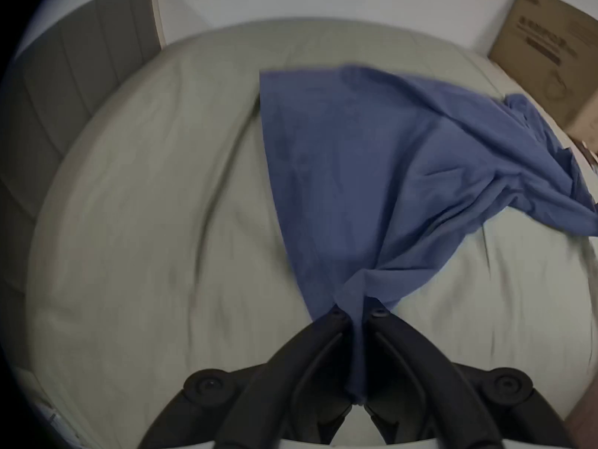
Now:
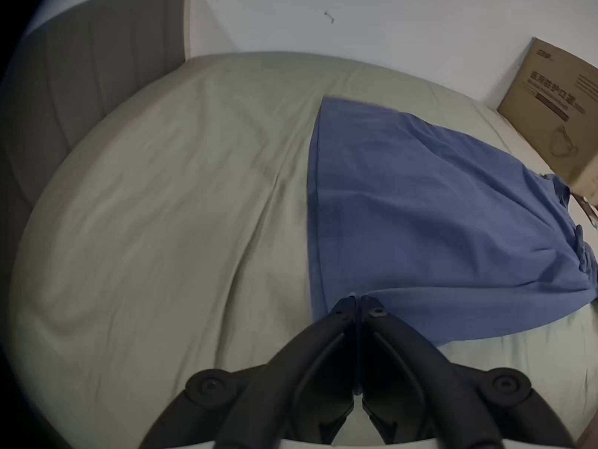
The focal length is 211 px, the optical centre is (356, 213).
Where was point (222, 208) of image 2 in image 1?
[197, 164]
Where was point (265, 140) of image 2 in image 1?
[237, 99]
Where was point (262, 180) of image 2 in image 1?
[233, 134]
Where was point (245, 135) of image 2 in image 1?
[218, 99]
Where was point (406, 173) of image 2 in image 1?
[378, 109]
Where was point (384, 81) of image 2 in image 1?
[361, 34]
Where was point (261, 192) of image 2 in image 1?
[232, 143]
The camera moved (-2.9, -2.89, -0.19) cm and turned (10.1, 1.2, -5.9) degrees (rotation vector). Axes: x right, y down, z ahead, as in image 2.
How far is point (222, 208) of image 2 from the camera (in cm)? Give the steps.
Same point in image 1: (197, 164)
Lens distortion: too large to triangulate
Depth ≈ 16.7 cm
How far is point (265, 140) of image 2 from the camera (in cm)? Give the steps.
Same point in image 1: (237, 99)
Lens distortion: too large to triangulate
Depth ≈ 23.9 cm
